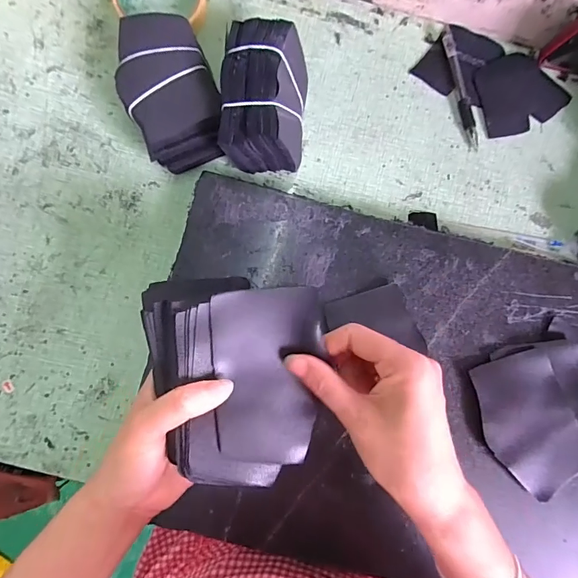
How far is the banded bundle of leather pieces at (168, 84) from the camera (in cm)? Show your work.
Edges: (132, 14), (197, 167)
Physical span across the line of sight ≈ 15.0 cm
Apparent span = sqrt((197 - 132)^2 + (167 - 14)^2) = 166 px
Focal length ≈ 390 px
Depth = focal length * physical span / apparent span = 390 * 15.0 / 166 = 35.2 cm
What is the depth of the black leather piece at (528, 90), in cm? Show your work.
Edges: (483, 117), (570, 95)
Physical span across the line of sight ≈ 9.2 cm
Apparent span = sqrt((570 - 483)^2 + (117 - 95)^2) = 90 px
Depth = focal length * physical span / apparent span = 390 * 9.2 / 90 = 39.9 cm
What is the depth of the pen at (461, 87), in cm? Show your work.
Edges: (444, 25), (475, 150)
Physical span across the line of sight ≈ 12.9 cm
Apparent span = sqrt((475 - 444)^2 + (150 - 25)^2) = 129 px
Depth = focal length * physical span / apparent span = 390 * 12.9 / 129 = 39.0 cm
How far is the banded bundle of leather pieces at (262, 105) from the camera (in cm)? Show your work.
Edges: (261, 18), (257, 173)
Physical span across the line of sight ≈ 13.9 cm
Apparent span = sqrt((261 - 257)^2 + (173 - 18)^2) = 155 px
Depth = focal length * physical span / apparent span = 390 * 13.9 / 155 = 35.0 cm
